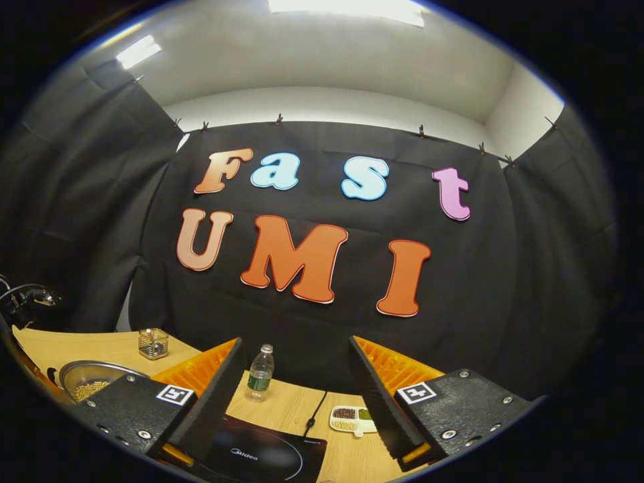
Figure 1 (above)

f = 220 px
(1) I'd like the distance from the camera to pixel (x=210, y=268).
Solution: 31.6 inches
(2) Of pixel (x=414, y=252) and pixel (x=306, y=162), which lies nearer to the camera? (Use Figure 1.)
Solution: pixel (x=414, y=252)
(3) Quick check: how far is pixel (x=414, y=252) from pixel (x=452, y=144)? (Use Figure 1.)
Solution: 26.5 inches
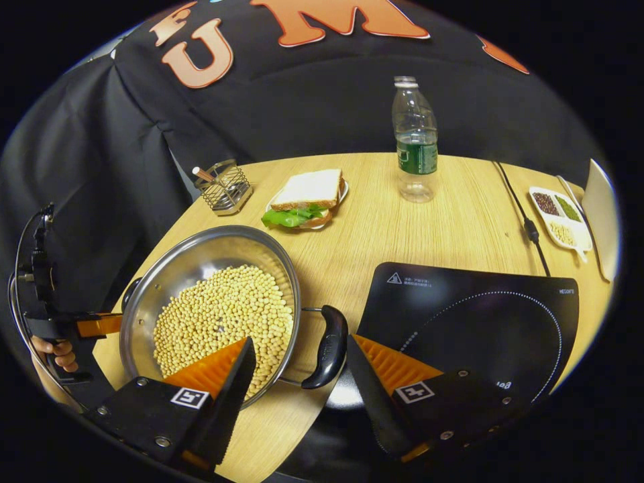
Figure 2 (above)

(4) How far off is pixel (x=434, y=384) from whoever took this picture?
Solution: 2.5 inches
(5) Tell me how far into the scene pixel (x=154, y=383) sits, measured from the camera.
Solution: 2.0 inches
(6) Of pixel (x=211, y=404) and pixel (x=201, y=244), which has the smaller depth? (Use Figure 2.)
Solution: pixel (x=211, y=404)
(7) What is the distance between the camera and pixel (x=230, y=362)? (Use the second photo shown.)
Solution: 3.7 inches
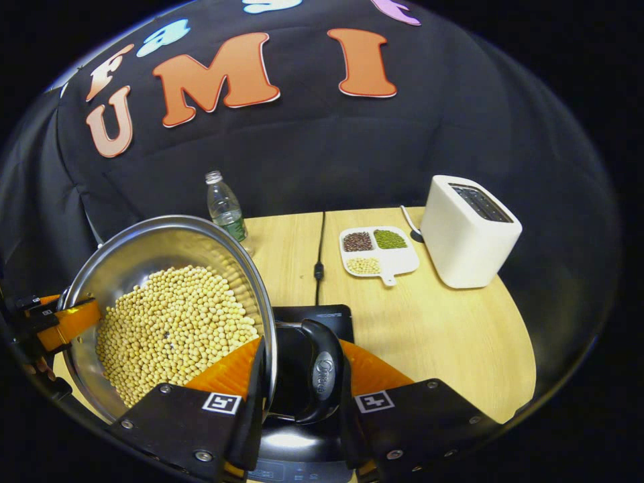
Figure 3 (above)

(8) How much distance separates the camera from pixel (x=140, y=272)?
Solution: 7.7 inches
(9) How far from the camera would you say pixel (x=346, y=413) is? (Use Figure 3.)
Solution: 2.3 inches
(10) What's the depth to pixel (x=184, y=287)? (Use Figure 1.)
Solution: 31.5 inches
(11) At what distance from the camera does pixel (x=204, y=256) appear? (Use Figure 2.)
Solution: 11.2 inches
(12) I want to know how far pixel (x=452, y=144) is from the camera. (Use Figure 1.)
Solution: 33.0 inches
